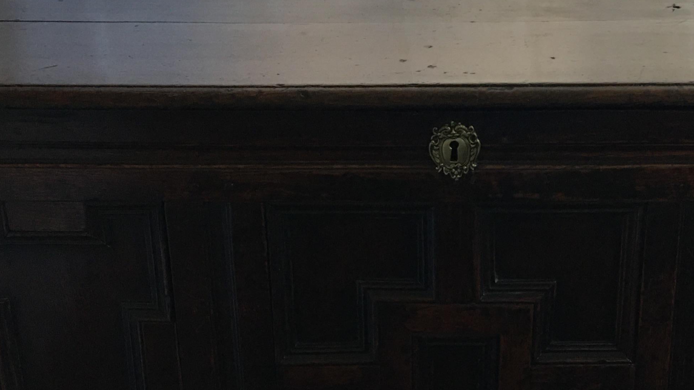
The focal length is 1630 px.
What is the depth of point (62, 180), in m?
1.455
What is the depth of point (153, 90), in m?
1.405
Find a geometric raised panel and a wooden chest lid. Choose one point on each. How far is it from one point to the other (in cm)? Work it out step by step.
Geometric raised panel: at (454, 365), depth ≈ 155.1 cm
Wooden chest lid: at (452, 35), depth ≈ 155.2 cm
Offset in the image plane ≈ 31.3 cm
Depth offset = 155.2 - 155.1 = 0.1 cm
Straight-line distance = √(offset in the image plane² + depth offset²) = √(31.3² + 0.1²) = 31.3 cm
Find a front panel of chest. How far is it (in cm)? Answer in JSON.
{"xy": [478, 346], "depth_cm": 154.2}
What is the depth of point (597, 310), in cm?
152.1
